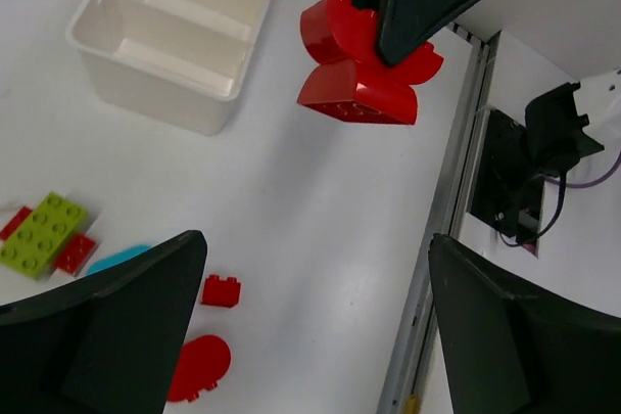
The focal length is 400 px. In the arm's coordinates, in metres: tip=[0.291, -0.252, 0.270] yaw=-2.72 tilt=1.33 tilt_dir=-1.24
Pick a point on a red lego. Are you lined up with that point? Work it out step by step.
Red lego: pixel (219, 292)
Going straight down, the gripper lands at: (219, 324)
Gap right in the picture ≈ -0.007 m
Gap up in the picture ≈ 0.023 m
Picture right, in the arm's axes = (cos(yaw), sin(yaw)) = (cos(-2.72), sin(-2.72)) = (-0.912, -0.409)
Picture up, in the arm's axes = (-sin(yaw), cos(yaw)) = (0.409, -0.912)
Move = gap right * picture right + gap up * picture up = -0.007 * (-0.912, -0.409) + 0.023 * (0.409, -0.912) = (0.016, -0.018) m
Goal = tip + move = (0.291, -0.252) + (0.016, -0.018) = (0.307, -0.270) m
Distance to move = sqrt(0.016^2 + (-0.018)^2) = 0.024 m
Lined up (within 0.02 m)? 0.024 >= 0.02, so no
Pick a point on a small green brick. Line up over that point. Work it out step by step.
Small green brick: pixel (39, 238)
Going straight down, the gripper lands at: (219, 324)
Gap right in the picture ≈ -0.149 m
Gap up in the picture ≈ 0.049 m
Picture right, in the arm's axes = (cos(yaw), sin(yaw)) = (cos(-2.72), sin(-2.72)) = (-0.912, -0.409)
Picture up, in the arm's axes = (-sin(yaw), cos(yaw)) = (0.409, -0.912)
Move = gap right * picture right + gap up * picture up = -0.149 * (-0.912, -0.409) + 0.049 * (0.409, -0.912) = (0.156, 0.016) m
Goal = tip + move = (0.291, -0.252) + (0.156, 0.016) = (0.447, -0.236) m
Distance to move = sqrt(0.156^2 + 0.016^2) = 0.157 m
Already lined up (within 0.02 m)? 0.157 >= 0.02, so no
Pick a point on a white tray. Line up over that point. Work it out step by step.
White tray: pixel (164, 27)
Going straight down, the gripper lands at: (219, 324)
Gap right in the picture ≈ -0.096 m
Gap up in the picture ≈ 0.279 m
Picture right, in the arm's axes = (cos(yaw), sin(yaw)) = (cos(-2.72), sin(-2.72)) = (-0.912, -0.409)
Picture up, in the arm's axes = (-sin(yaw), cos(yaw)) = (0.409, -0.912)
Move = gap right * picture right + gap up * picture up = -0.096 * (-0.912, -0.409) + 0.279 * (0.409, -0.912) = (0.202, -0.215) m
Goal = tip + move = (0.291, -0.252) + (0.202, -0.215) = (0.493, -0.467) m
Distance to move = sqrt(0.202^2 + (-0.215)^2) = 0.295 m
Already lined up (within 0.02 m)? 0.295 >= 0.02, so no
